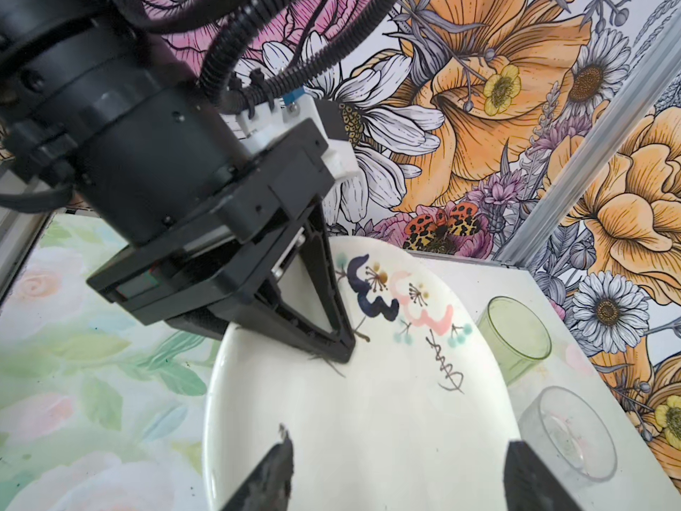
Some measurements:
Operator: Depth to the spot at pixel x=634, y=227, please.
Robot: ~0.501 m
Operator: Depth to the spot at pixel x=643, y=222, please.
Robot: ~0.487 m
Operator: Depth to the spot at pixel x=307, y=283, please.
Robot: ~0.188 m
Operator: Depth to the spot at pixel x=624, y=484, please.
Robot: ~0.380 m
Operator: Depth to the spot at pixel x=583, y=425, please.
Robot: ~0.323 m
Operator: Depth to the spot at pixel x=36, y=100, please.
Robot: ~0.119 m
